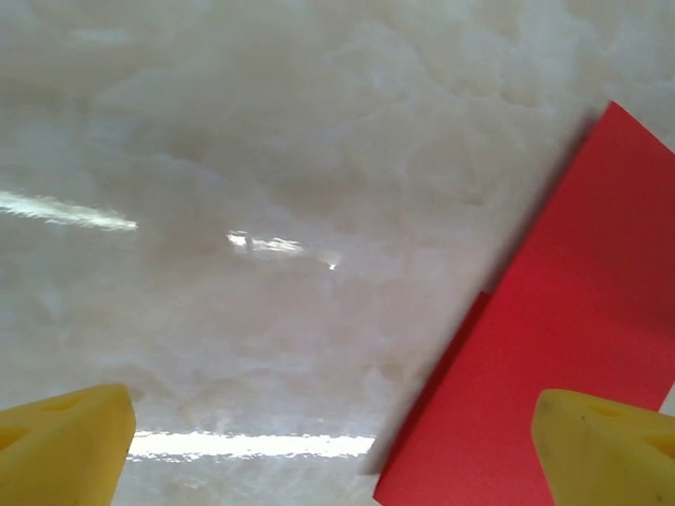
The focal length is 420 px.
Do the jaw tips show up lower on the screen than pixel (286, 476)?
No

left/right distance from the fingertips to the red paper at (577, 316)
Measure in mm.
116 mm to the right

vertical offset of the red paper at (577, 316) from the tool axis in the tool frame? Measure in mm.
40 mm down

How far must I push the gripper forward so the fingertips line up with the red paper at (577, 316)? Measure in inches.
Around 3.7 in

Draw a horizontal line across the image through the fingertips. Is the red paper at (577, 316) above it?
Yes

